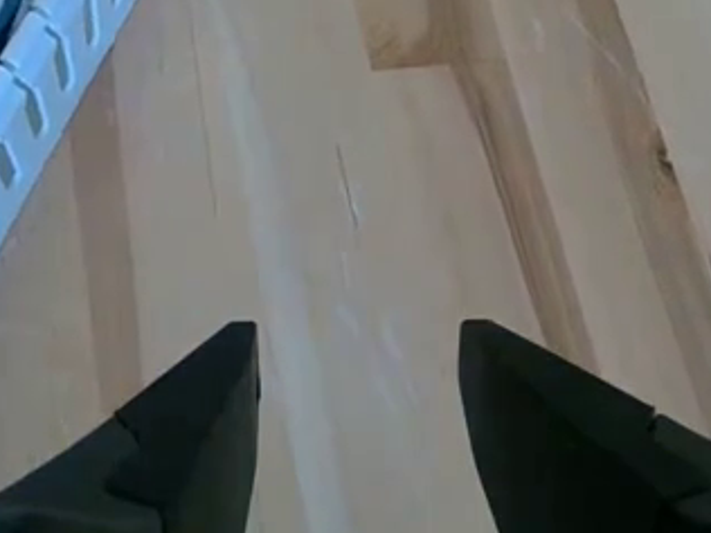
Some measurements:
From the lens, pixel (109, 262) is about 18.1 cm away.
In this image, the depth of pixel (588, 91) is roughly 22.9 cm.
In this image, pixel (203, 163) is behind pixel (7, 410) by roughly 2.7 cm.
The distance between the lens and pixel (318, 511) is 17.8 cm.
